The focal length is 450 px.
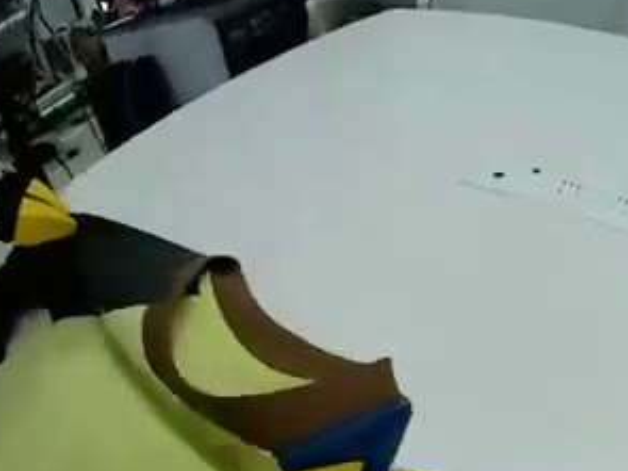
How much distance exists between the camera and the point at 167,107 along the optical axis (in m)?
2.358

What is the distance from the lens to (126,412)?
8.79 inches

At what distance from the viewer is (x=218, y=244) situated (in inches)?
13.72

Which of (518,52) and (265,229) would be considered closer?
(265,229)

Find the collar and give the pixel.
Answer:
[269,352]

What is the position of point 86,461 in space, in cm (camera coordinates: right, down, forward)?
(-13.0, 12.1, 20.3)

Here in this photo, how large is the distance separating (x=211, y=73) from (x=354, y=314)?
200.1cm

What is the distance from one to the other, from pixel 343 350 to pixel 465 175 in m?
0.190

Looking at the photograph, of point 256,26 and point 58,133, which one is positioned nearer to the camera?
point 256,26

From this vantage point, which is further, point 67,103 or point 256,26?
point 67,103

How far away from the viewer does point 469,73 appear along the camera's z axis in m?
0.534

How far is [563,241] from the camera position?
271mm

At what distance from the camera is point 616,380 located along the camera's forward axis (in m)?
0.186

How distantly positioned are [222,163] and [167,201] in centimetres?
7.3

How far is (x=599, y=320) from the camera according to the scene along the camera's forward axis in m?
0.217

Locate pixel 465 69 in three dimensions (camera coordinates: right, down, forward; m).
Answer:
(0.197, -0.227, 0.550)

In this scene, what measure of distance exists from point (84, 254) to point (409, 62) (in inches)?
19.72

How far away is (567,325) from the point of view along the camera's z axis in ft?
0.725
